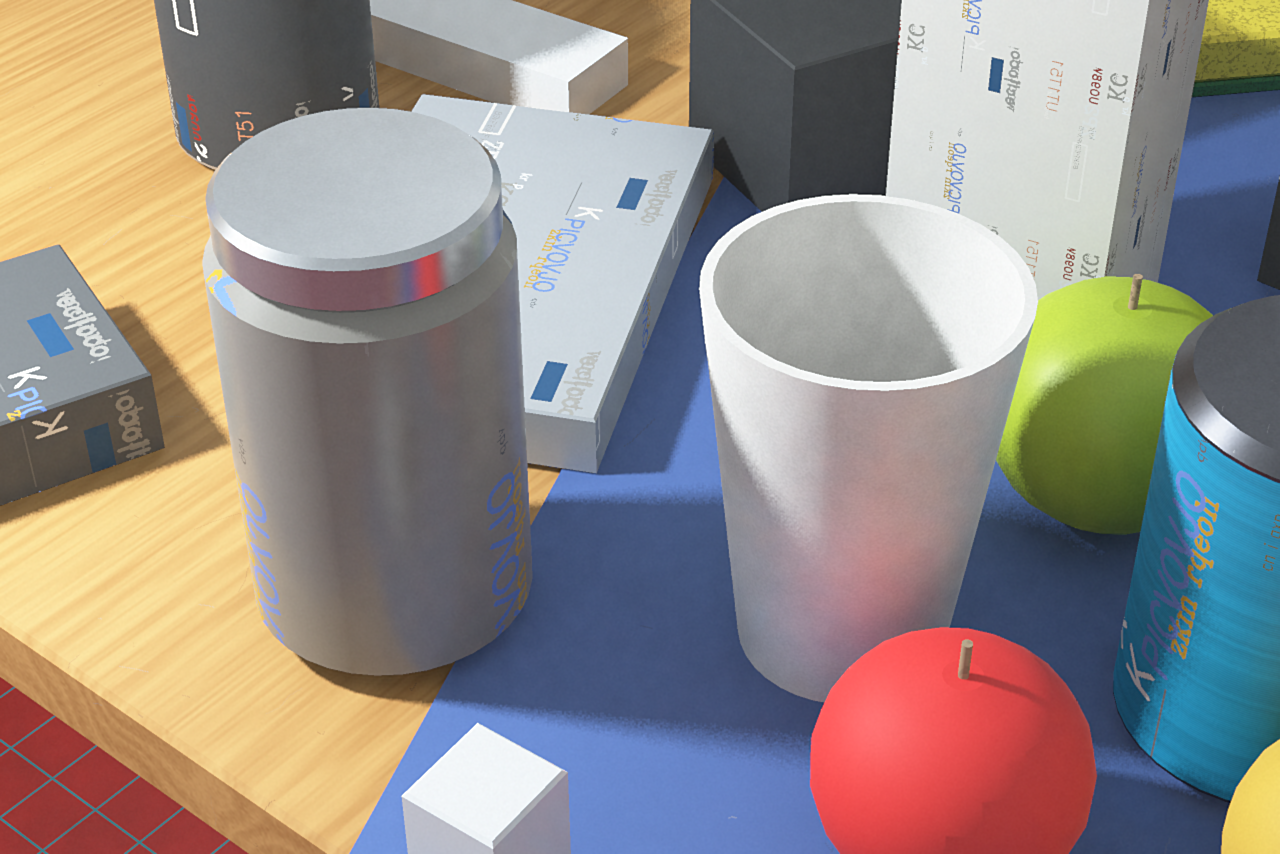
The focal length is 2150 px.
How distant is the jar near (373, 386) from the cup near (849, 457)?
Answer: 112 mm
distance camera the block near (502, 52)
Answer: 792 mm
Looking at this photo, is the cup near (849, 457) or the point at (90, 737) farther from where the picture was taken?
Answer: the point at (90, 737)
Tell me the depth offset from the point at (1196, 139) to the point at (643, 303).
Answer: -112 mm
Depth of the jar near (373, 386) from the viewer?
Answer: 502 mm
